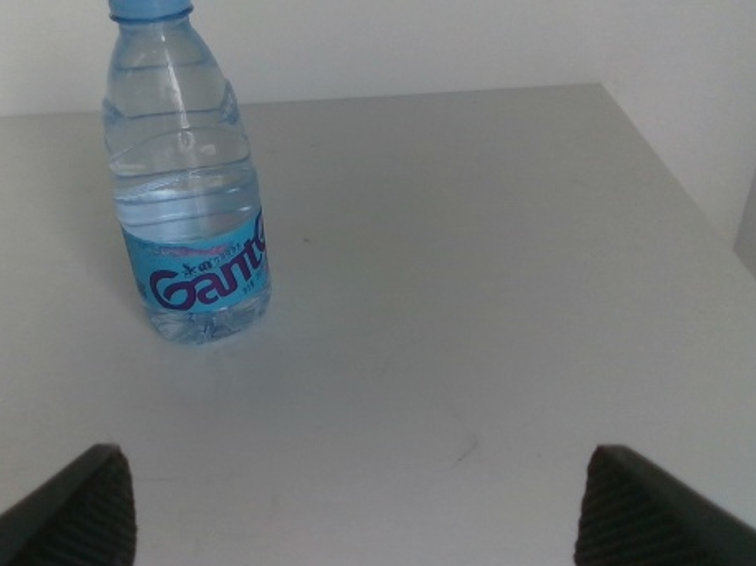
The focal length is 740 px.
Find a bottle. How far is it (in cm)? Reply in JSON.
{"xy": [175, 137], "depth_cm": 31.3}
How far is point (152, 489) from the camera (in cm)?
29.1
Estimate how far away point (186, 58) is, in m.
0.311
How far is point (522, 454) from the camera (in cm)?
29.3
